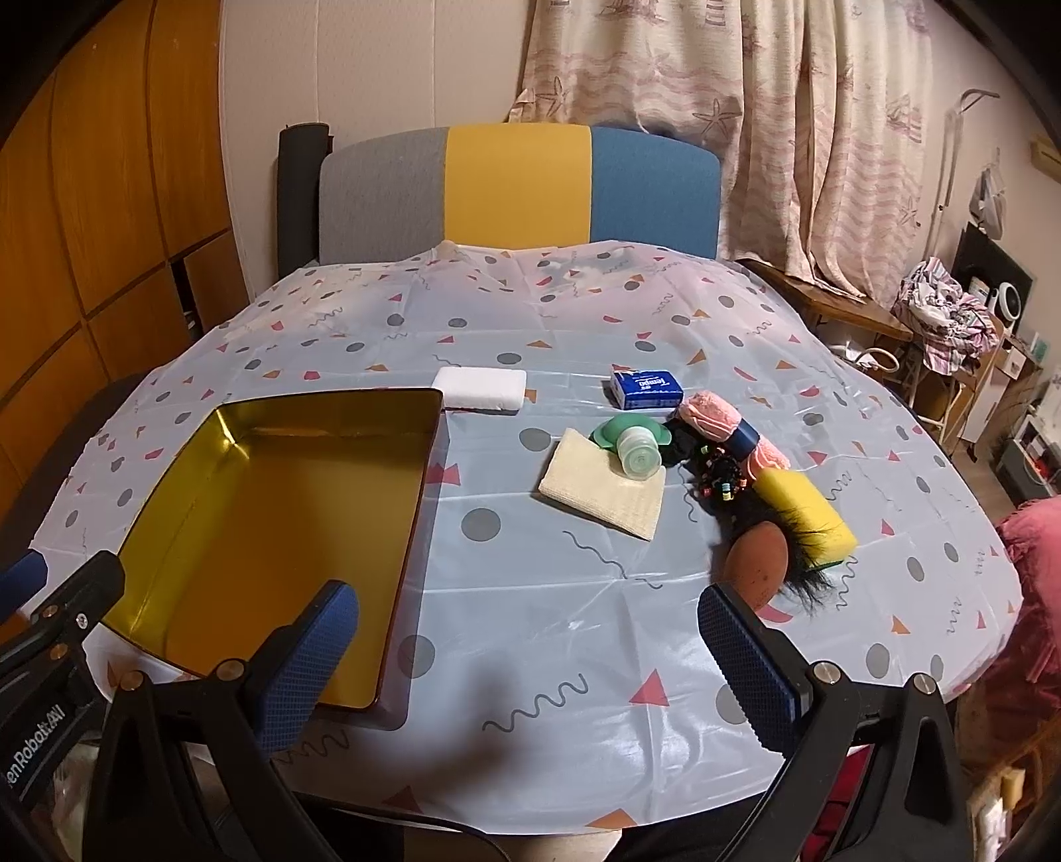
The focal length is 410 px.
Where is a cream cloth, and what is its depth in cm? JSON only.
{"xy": [583, 477], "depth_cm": 34.5}
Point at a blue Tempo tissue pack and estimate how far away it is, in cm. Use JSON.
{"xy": [638, 390], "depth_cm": 43.2}
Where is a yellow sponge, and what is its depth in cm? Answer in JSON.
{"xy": [827, 540], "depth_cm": 26.0}
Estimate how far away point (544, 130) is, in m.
0.807
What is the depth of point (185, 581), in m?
0.255
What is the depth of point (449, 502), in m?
0.334
